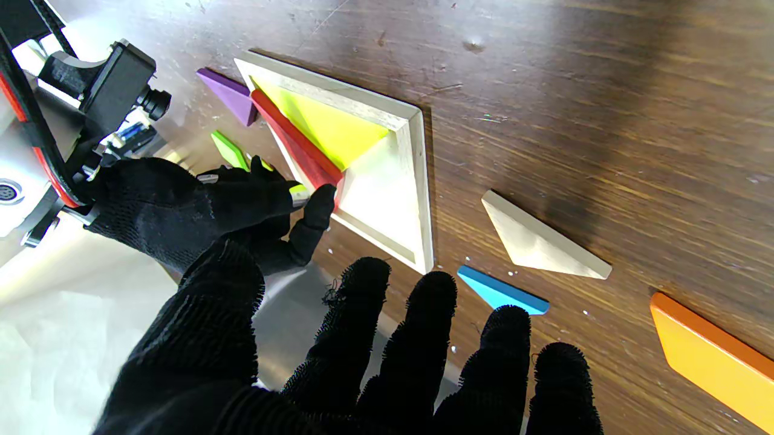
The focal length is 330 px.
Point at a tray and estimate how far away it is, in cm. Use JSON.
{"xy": [416, 182], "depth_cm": 20.5}
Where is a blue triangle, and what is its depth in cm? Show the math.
Position in the image: (501, 293)
Endpoints: (459, 277), (543, 314)
Size in pixels = sqrt((543 - 459)^2 + (314 - 277)^2) = 92 px
Physical size ≈ 6.7 cm
Depth = focal length * physical size / size in pixels = 330 * 6.7 / 92 = 24.0 cm
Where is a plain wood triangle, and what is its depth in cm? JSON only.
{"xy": [537, 241], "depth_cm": 17.2}
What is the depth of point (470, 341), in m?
0.380
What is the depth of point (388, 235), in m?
0.311
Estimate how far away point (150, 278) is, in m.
0.735
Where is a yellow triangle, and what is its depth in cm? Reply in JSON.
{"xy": [332, 127], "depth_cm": 22.6}
